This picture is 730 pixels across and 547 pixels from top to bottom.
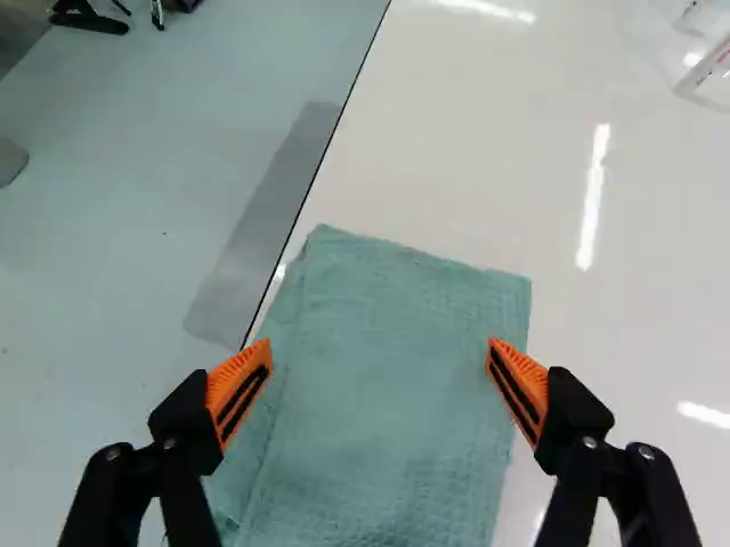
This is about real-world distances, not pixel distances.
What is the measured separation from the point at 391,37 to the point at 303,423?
391mm

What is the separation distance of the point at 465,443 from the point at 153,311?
1.226 metres

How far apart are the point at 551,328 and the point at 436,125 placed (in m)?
0.208

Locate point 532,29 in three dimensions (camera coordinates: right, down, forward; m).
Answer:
(0.178, -0.292, 0.300)

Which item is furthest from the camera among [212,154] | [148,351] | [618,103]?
[212,154]

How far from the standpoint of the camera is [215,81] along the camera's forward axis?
1327mm

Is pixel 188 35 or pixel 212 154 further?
pixel 188 35

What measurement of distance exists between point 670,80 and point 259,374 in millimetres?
495

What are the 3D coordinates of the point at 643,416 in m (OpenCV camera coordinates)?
(0.188, 0.092, 0.185)

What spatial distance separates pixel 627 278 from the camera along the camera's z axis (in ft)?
0.704

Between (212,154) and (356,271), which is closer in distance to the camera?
(356,271)

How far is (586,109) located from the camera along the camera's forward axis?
10.45 inches

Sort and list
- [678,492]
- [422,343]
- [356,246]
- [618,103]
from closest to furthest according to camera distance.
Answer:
[678,492] → [422,343] → [356,246] → [618,103]

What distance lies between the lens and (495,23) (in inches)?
11.89

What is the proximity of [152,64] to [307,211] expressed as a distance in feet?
6.382

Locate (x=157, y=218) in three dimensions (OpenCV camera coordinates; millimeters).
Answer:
(-910, -280, 1125)

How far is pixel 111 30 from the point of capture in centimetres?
147.0

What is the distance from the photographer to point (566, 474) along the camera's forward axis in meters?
0.092

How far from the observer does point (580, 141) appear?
254 mm

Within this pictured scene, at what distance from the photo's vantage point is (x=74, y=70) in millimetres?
1402

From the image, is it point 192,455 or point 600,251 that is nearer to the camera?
point 192,455

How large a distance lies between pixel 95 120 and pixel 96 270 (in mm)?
835

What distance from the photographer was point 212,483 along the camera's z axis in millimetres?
167
